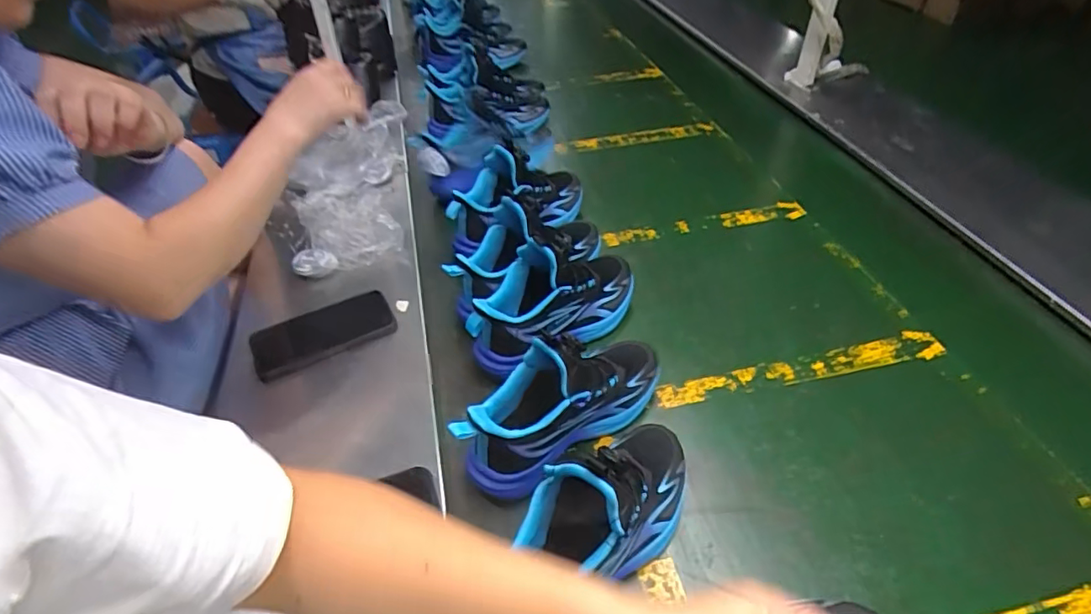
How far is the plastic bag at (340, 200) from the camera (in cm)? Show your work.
Edges: (375, 103), (373, 263)
Real span across the line of sight ≈ 24.5 cm
Span in pixels = √((375 - 373)² + (263 - 103)²) = 160 px
Focal length ≈ 560 px
Distance from the camera = focal length · real span / span in pixels = 560 · 24.5 / 160 = 85.8 cm
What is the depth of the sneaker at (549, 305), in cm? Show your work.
Edges: (467, 331), (629, 265)
Real span across the line of sight ≈ 21.3 cm
Span in pixels = √((629 - 467)² + (331 - 265)²) = 175 px
Distance from the camera = focal length · real span / span in pixels = 560 · 21.3 / 175 = 68.2 cm
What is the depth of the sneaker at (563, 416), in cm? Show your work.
Edges: (466, 472), (649, 345)
Real span across the line of sight ≈ 22.8 cm
Span in pixels = √((649 - 466)² + (472 - 345)²) = 223 px
Distance from the camera = focal length · real span / span in pixels = 560 · 22.8 / 223 = 57.3 cm
